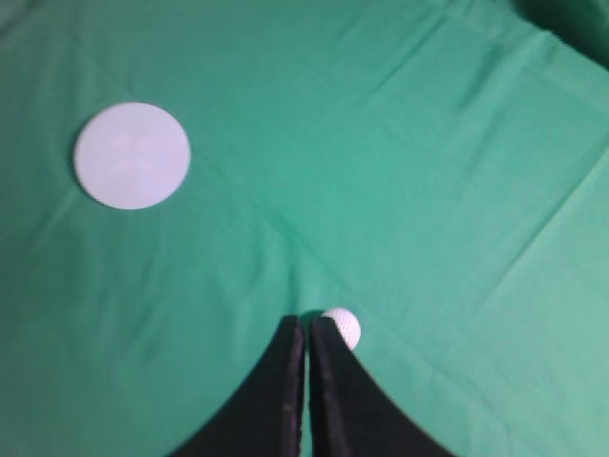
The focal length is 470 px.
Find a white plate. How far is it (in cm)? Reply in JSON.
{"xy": [133, 155], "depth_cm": 52.7}
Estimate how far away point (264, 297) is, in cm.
46.6
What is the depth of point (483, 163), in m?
0.497
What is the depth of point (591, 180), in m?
0.479
